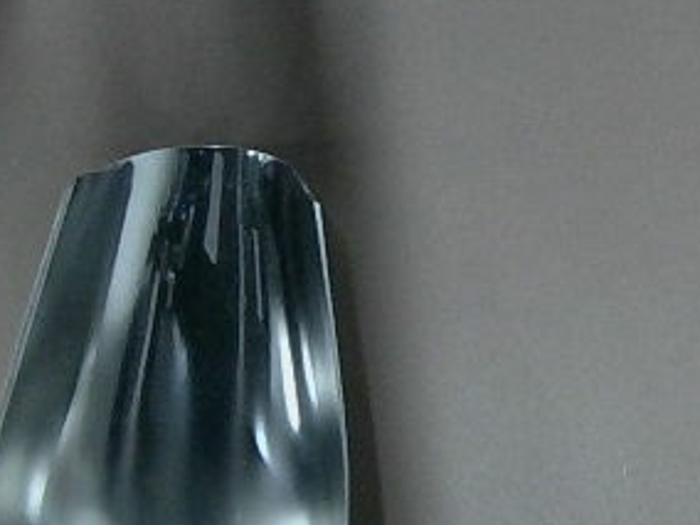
Q: Compute the depth of the steel scoop at x=168, y=417 in camera coordinates. Use cm. Format: JSON
A: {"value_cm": 31.5}
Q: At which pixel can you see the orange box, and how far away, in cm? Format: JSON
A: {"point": null, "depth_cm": null}
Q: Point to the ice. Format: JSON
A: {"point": null}
